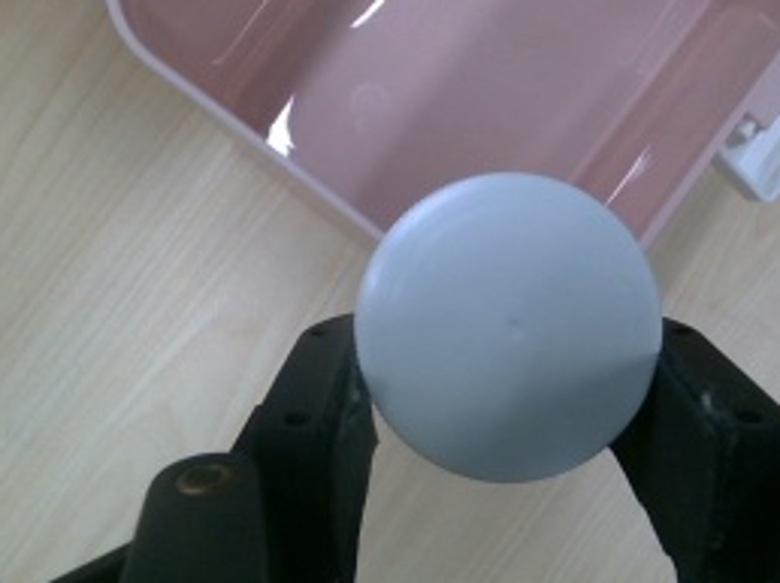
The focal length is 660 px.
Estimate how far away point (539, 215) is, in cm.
8.4
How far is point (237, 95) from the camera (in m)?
0.287
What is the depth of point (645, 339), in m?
0.087
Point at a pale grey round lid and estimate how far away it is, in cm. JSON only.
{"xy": [509, 318], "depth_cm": 8.5}
